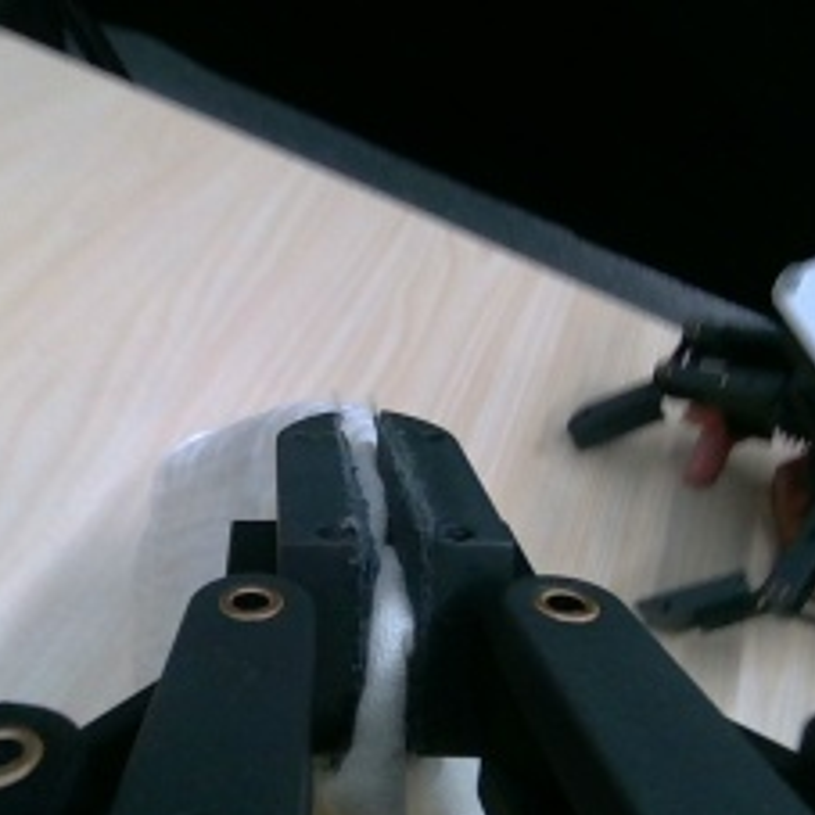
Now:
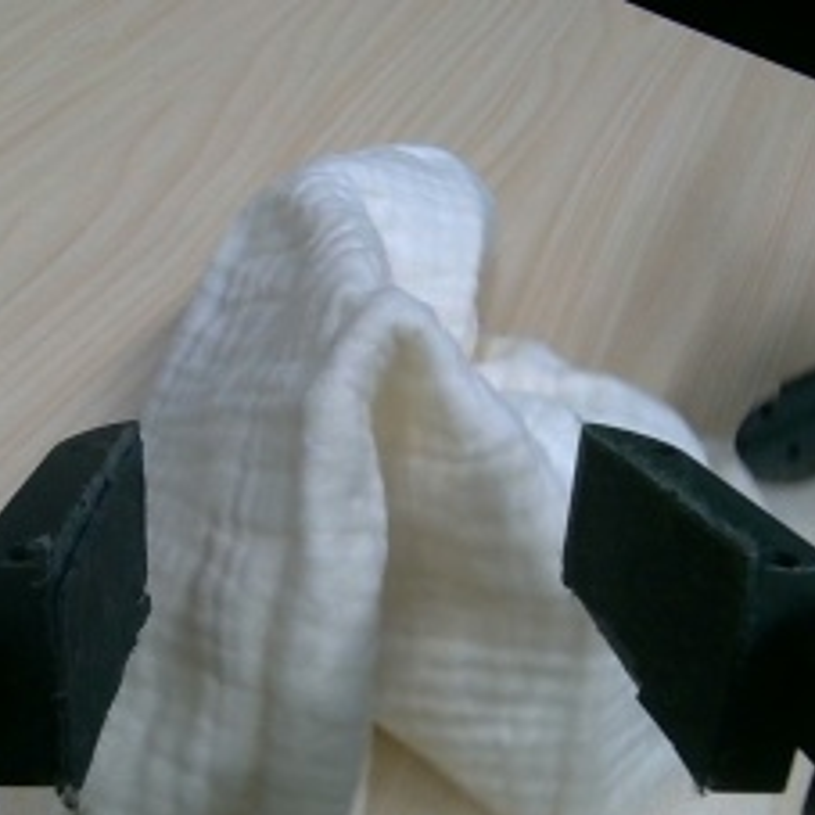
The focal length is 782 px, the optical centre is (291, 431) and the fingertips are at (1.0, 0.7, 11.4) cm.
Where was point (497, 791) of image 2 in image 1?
out of view
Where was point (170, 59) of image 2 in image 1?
[56, 326]
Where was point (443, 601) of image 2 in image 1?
out of view
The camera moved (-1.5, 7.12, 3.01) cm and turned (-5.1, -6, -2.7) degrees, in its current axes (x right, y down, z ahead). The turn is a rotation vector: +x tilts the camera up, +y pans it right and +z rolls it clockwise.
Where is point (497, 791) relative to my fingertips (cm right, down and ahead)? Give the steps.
In image 1: out of view, so can't triangulate
Depth ≈ 16.5 cm
Right of the camera = (x − centre x) × depth ÷ focal length = (497 − 291) × 16.5 ÷ 782 = 4.3 cm
Down from the camera = (y − centre y) × depth ÷ focal length = (791 − 431) × 16.5 ÷ 782 = 7.6 cm
Offset = (right, down, depth) − fingertips = (4.3, 7.6, 16.5) − (1.0, 0.7, 11.4) = (3.3, 6.9, 5.1) cm
Between the fingers? no
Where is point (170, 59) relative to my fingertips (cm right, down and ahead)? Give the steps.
In image 1: (56, 326)
Lens distortion: small
Corrected for the turn = (56, 326) rotated by (5.1, 6, 2.7) degrees = (147, 249)
Disparity in y = 249 − 59 = 190 px
Pixels from centre = 249 − 431 = -182 px
Depth = (focal length × move down − pixels from centre × move ahead) ÷ disparity = (782 × 7.12 − (-182) × 3.01) ÷ 190 = (5567.84 − (-547.82)) ÷ 190 = 6115.66 ÷ 190 = 32.2 cm
Right of the camera = (x − centre x) × depth ÷ focal length = (170 − 291) × 32.2 ÷ 782 = -5.0 cm
Down from the camera = (y − centre y) × depth ÷ focal length = (59 − 431) × 32.2 ÷ 782 = -15.3 cm
Offset = (right, down, depth) − fingertips = (-5.0, -15.3, 32.2) − (1.0, 0.7, 11.4) = (-6.0, -16.0, 20.8) cm
Between the fingers? no
